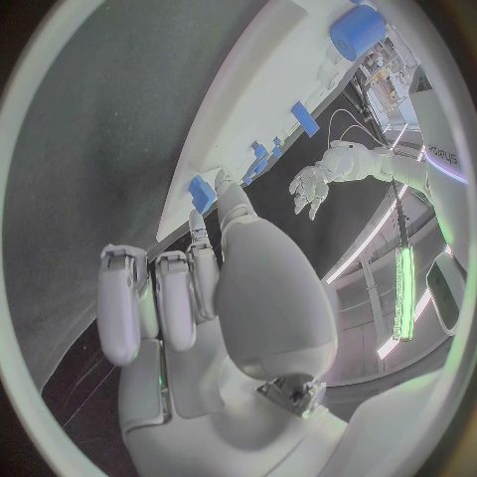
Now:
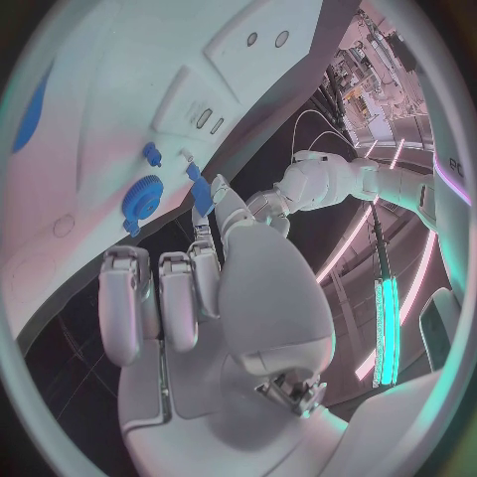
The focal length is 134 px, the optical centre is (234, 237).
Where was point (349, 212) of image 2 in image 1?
[377, 195]
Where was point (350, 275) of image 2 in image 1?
[379, 262]
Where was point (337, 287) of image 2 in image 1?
[366, 273]
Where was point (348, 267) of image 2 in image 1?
[378, 255]
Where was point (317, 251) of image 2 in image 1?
[347, 230]
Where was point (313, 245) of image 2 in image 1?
[344, 224]
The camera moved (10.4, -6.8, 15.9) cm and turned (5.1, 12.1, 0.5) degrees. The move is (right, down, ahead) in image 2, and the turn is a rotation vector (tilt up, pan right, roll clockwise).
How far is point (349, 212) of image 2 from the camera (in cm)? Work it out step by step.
In image 1: (377, 195)
Lens distortion: too large to triangulate
Estimated depth ≈ 108.1 cm
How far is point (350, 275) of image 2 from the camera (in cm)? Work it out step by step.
In image 1: (379, 262)
Lens distortion: too large to triangulate
Estimated depth ≈ 224.8 cm
